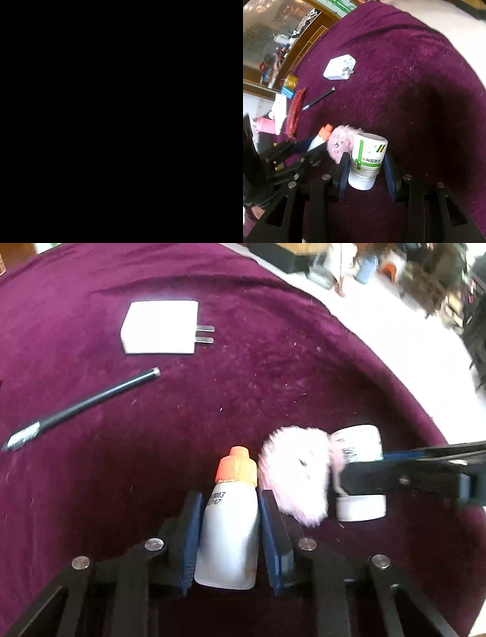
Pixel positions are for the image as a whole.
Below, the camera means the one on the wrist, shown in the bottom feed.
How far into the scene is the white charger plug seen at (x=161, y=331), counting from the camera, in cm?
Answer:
around 16.7 cm
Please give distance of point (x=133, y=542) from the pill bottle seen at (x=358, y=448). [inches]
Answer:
around 5.7 in
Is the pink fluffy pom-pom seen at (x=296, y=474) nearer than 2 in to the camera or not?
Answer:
no
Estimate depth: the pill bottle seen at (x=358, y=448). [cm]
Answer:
around 13.7 cm
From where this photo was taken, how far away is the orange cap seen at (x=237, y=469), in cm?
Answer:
around 11.8 cm
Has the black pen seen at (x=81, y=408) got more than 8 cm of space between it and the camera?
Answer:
yes
